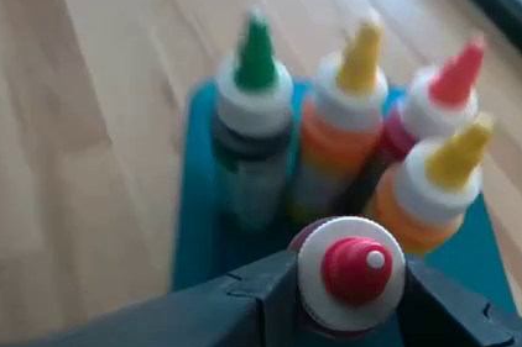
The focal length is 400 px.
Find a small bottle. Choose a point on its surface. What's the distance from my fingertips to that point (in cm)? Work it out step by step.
Where the fingertips would meet: pixel (352, 268), depth ~ 10.9 cm
Small bottle: pixel (251, 124), depth ~ 14.1 cm
Ahead = object depth - fingertip depth = 14.1 - 10.9 = 3.2 cm
Right of the fingertips ~ -3.2 cm
Down from the fingertips ~ -4.5 cm
Straight-line distance = sqrt(ahead**2 + right**2 + down**2) = sqrt(3.2**2 + (-3.2)**2 + (-4.5)**2) = 6.4 cm
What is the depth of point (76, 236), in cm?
20.5
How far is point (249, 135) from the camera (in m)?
0.15
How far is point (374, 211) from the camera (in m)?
0.15
